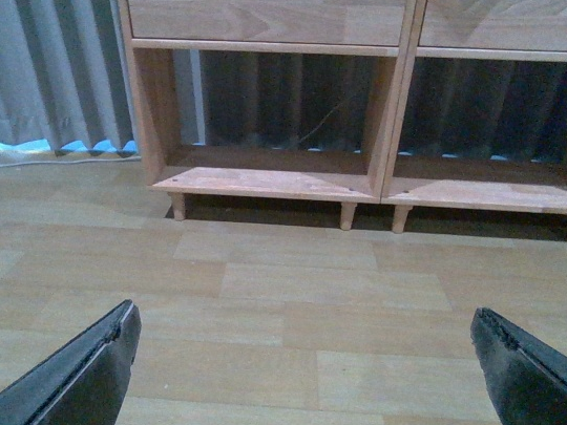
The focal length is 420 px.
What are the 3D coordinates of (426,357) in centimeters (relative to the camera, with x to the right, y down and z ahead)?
(26.6, 26.9, 77.4)

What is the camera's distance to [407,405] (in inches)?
26.75

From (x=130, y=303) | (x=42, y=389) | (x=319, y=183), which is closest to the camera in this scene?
(x=42, y=389)

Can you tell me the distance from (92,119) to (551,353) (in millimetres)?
1548

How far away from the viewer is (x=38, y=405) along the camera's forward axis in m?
0.064

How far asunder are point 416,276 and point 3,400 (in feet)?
3.288

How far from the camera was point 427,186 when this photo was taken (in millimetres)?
1148

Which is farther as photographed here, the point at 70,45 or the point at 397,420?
the point at 70,45

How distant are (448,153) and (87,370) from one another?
1.406 m

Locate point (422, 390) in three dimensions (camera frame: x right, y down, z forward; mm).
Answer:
(237, 304, 706)

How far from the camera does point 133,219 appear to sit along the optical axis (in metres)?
1.155

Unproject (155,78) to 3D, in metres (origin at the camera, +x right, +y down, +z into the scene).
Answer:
(-0.313, -0.329, 1.027)

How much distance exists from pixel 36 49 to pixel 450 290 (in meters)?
1.366

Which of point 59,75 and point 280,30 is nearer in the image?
point 280,30

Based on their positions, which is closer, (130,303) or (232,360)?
(130,303)

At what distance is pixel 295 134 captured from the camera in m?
1.325

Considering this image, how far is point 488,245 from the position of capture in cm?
112.4

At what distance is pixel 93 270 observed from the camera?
961 millimetres

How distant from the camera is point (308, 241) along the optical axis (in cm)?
109.9

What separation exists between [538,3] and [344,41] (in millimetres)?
367

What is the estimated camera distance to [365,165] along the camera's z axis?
1.211 metres

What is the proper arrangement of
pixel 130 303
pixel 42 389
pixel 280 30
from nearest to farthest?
pixel 42 389 → pixel 130 303 → pixel 280 30

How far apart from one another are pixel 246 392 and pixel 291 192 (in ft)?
1.755
